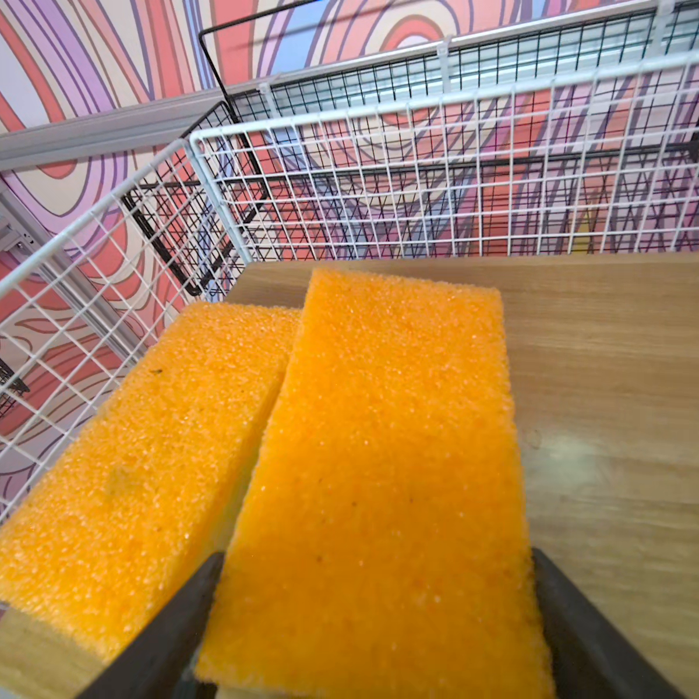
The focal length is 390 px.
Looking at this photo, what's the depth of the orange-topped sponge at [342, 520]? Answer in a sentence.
Seen from the camera, the orange-topped sponge at [342, 520] lies at a depth of 9.3 cm.
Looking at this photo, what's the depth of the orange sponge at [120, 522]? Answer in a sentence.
Seen from the camera, the orange sponge at [120, 522] lies at a depth of 11.5 cm.
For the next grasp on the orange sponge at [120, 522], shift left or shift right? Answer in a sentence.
From the hand's current position, the orange sponge at [120, 522] is to the left.
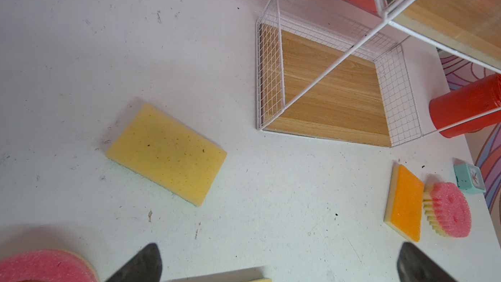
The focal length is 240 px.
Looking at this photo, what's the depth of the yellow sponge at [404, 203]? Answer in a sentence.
Seen from the camera, the yellow sponge at [404, 203] lies at a depth of 44.9 cm.
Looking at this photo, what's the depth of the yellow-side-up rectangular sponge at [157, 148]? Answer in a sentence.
Seen from the camera, the yellow-side-up rectangular sponge at [157, 148] lies at a depth of 27.9 cm.
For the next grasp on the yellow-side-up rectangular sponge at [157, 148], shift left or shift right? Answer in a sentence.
From the hand's current position, the yellow-side-up rectangular sponge at [157, 148] is to the left.
